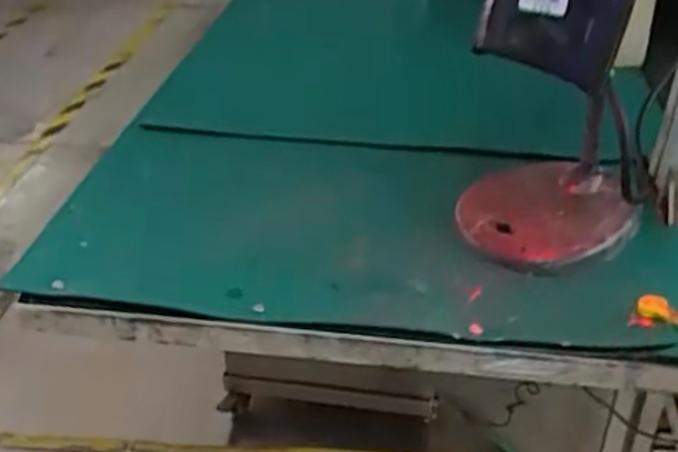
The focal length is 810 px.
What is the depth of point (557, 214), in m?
0.551
